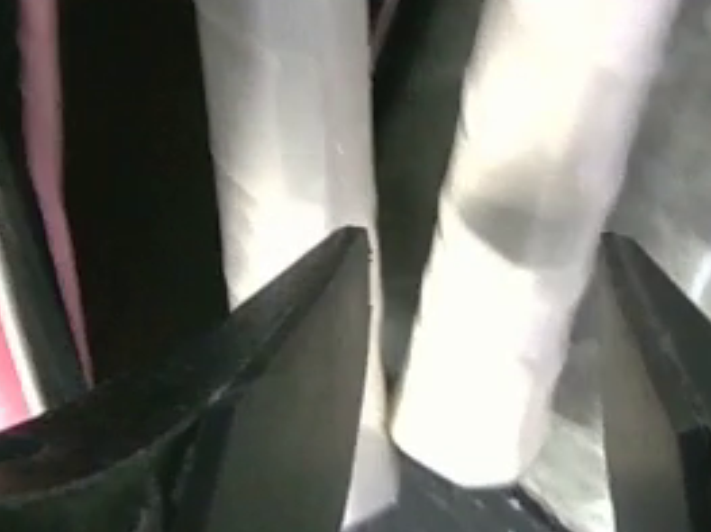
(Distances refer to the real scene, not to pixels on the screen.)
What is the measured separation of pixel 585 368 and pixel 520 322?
3.2 cm

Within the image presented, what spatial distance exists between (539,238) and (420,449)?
5.6cm

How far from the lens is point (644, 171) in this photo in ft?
0.546

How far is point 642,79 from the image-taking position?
0.470ft

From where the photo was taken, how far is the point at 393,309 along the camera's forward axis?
22.4 centimetres

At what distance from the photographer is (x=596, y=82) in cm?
14.1

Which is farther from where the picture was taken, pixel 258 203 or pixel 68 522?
pixel 258 203

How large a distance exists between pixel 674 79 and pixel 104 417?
10.1 centimetres

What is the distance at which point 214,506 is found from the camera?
0.267 feet

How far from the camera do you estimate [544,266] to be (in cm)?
16.4

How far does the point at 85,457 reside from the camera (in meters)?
0.079

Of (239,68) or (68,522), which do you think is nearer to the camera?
(68,522)

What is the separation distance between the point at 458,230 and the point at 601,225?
22mm

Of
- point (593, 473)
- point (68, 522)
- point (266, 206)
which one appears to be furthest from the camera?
point (593, 473)

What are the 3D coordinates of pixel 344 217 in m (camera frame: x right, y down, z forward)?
(-0.001, -0.008, 0.170)

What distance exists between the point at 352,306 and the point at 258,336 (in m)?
0.032

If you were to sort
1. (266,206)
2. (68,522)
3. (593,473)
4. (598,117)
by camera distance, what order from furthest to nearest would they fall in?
(593,473)
(266,206)
(598,117)
(68,522)

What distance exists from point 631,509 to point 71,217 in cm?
8.9

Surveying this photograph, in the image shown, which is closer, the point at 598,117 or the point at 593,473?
the point at 598,117

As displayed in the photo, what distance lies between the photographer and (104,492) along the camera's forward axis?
6.6 cm

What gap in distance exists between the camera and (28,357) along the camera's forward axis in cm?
16.7

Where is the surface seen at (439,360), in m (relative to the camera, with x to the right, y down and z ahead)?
(0.015, 0.016, 0.185)

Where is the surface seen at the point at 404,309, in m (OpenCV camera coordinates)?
(0.010, 0.009, 0.222)
